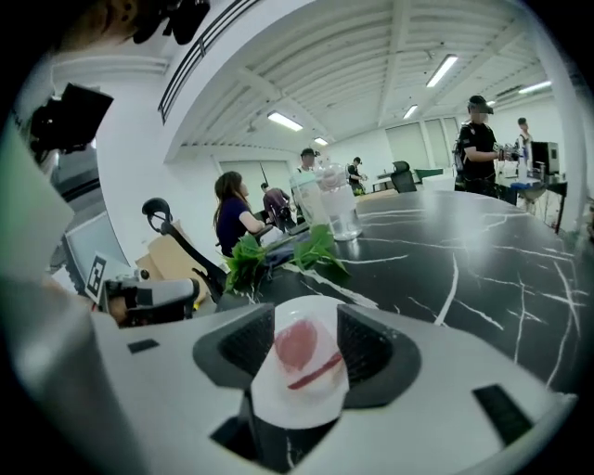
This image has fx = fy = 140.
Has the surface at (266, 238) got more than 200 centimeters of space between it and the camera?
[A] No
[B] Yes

[A] No

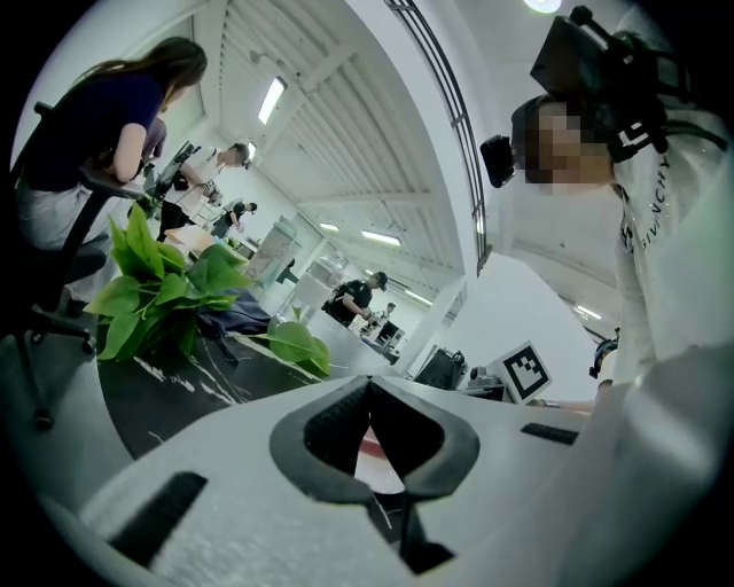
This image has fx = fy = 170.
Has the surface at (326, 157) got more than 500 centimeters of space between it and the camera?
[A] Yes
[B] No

[B] No

